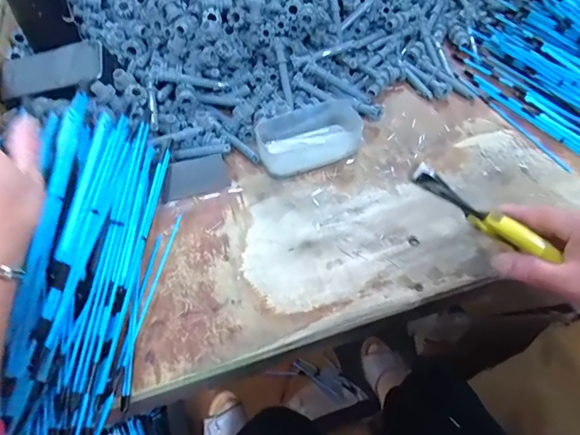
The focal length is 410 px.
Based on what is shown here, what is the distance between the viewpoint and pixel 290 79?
53.0cm

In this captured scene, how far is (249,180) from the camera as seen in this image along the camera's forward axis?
0.46 meters

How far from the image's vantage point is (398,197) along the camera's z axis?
445 mm

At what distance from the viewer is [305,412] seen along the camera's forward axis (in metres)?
1.04

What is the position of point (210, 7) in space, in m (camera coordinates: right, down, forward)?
(-0.101, -0.268, 0.525)

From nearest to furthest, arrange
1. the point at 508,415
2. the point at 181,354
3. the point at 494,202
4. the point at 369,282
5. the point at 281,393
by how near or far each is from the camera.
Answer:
1. the point at 181,354
2. the point at 369,282
3. the point at 494,202
4. the point at 508,415
5. the point at 281,393

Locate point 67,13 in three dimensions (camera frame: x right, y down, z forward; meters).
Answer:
(-0.287, -0.264, 0.532)

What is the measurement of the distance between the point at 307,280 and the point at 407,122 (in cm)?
26.6

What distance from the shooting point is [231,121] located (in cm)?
49.2

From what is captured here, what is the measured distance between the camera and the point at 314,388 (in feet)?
3.53

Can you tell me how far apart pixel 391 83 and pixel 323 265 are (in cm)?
30.5

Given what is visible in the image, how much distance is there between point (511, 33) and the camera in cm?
60.3

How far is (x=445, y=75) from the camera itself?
571 millimetres

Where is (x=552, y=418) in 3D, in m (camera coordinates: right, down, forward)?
(0.339, 0.261, 0.534)

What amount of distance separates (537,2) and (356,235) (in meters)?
0.46

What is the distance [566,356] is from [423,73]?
1.385 feet

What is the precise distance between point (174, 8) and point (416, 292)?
0.45 metres

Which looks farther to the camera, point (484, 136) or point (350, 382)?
point (350, 382)

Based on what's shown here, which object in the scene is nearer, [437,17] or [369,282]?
[369,282]

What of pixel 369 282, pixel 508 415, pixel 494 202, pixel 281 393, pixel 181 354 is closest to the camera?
pixel 181 354

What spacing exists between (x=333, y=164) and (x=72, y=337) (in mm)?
314

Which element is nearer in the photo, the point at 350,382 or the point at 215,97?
the point at 215,97

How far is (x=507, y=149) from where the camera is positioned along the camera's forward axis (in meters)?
0.49
